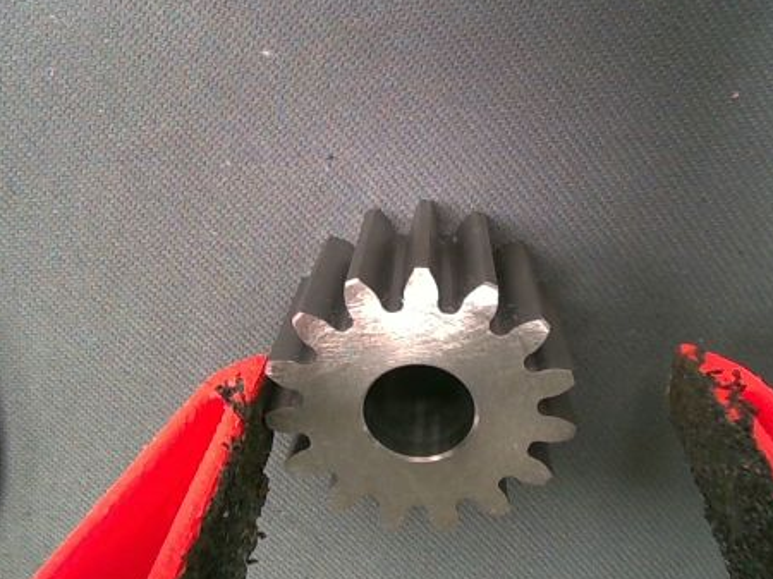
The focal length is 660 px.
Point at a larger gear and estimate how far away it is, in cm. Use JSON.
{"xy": [402, 310], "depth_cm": 8.1}
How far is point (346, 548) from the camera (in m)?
0.12
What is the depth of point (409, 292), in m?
0.08
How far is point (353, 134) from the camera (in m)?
0.10
